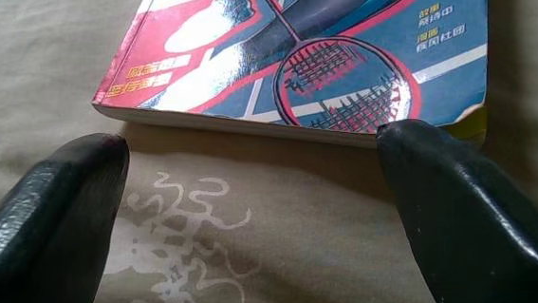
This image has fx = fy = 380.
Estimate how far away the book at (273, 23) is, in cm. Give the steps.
Actual size ≈ 14.2 cm
Edge pixels: (132, 23), (486, 23)
Apparent size = 486 - 132 = 354 px
Distance from the camera = focal length * actual size / apparent size = 380 * 14.2 / 354 = 15.2 cm
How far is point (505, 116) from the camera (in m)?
0.116
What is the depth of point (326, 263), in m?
0.117
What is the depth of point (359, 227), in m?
0.117
